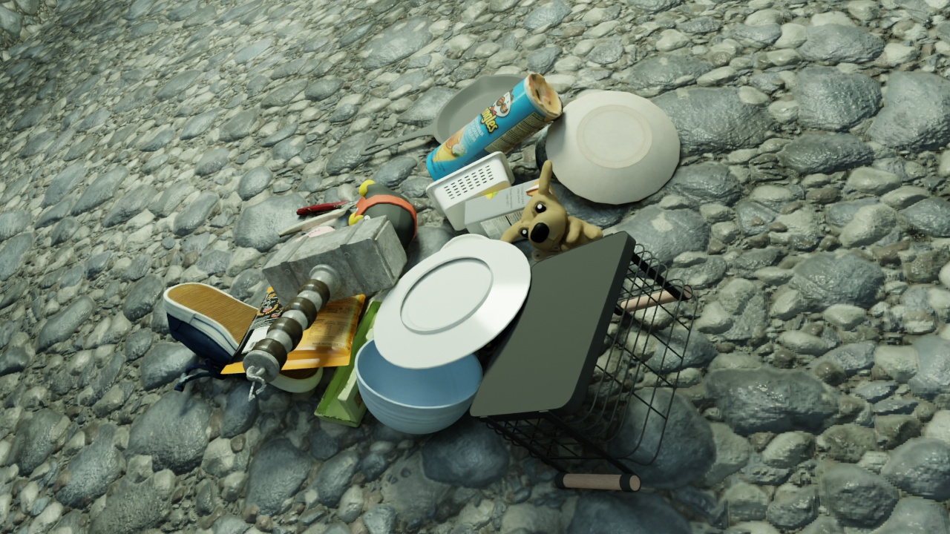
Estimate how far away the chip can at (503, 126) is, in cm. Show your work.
Opposite edges: (433, 179), (552, 88)
Actual span across the line of sight: about 22.8 cm
Span in pixels = sqrt((552 - 433)^2 + (179 - 88)^2) = 150 px
Focal length: about 680 px
Depth = focal length * actual span / span in pixels = 680 * 22.8 / 150 = 103.4 cm
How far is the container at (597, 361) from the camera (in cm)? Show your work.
Opposite edges: (649, 250), (533, 456)
Actual span across the line of sight: about 24.9 cm
Span in pixels = sqrt((649 - 533)^2 + (456 - 250)^2) = 236 px
Depth = focal length * actual span / span in pixels = 680 * 24.9 / 236 = 71.7 cm
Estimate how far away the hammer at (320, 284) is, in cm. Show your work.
Opposite edges: (241, 363), (395, 234)
Actual span across the line of sight: about 24.2 cm
Span in pixels = sqrt((395 - 241)^2 + (363 - 234)^2) = 201 px
Depth = focal length * actual span / span in pixels = 680 * 24.2 / 201 = 81.9 cm
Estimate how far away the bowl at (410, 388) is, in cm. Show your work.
Opposite edges: (356, 378), (482, 378)
Actual span across the line of sight: about 15.1 cm
Span in pixels = 482 - 356 = 126 px
Depth = focal length * actual span / span in pixels = 680 * 15.1 / 126 = 81.5 cm
